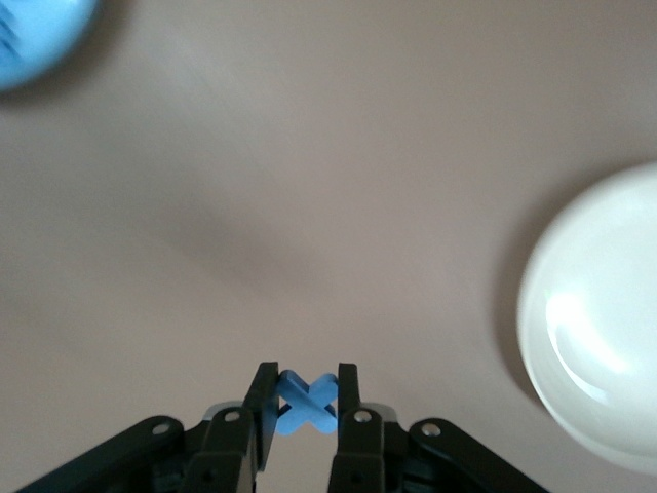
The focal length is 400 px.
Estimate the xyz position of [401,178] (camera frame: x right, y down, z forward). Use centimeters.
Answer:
(5.0, -5.2, 28.6)

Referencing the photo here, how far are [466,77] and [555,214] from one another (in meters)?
0.116

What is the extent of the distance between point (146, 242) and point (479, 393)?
274mm

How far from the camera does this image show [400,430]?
12.0cm

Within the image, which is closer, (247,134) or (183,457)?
(183,457)

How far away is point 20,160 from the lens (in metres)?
0.298

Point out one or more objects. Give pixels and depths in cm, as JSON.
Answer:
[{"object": "pale plate", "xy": [606, 339], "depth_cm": 28.0}]

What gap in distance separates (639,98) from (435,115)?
14.0cm

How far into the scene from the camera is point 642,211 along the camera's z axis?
27.2 centimetres

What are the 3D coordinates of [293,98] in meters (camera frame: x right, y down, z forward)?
(-0.028, -0.110, 0.285)

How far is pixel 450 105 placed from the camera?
0.920 ft

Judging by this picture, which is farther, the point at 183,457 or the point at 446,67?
the point at 446,67

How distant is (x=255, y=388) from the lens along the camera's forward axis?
139mm

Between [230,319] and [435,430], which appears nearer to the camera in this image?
[435,430]

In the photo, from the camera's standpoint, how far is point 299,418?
155 millimetres

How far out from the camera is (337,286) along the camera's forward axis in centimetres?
29.4

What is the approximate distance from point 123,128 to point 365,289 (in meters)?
0.215

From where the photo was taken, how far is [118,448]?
0.333ft
